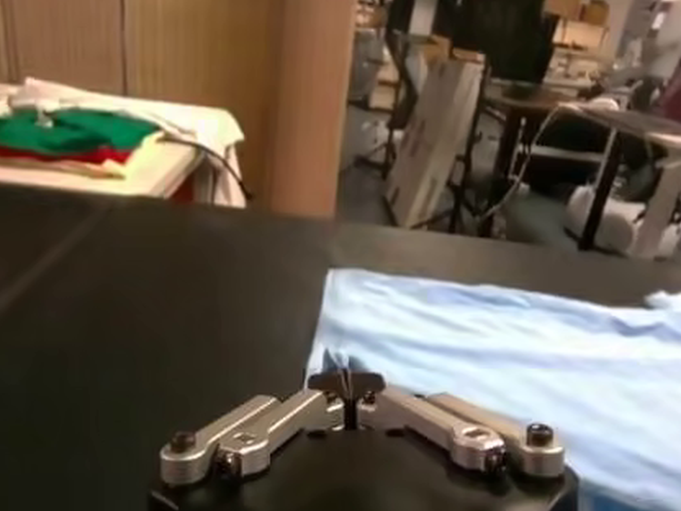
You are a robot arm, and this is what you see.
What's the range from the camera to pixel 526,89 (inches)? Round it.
around 98 in
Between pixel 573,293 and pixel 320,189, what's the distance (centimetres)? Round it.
around 113 cm
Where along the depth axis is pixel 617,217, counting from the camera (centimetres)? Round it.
around 274 cm
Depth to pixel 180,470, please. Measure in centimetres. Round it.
around 15 cm
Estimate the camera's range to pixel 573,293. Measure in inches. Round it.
around 21 in
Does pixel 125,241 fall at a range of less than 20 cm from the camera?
no
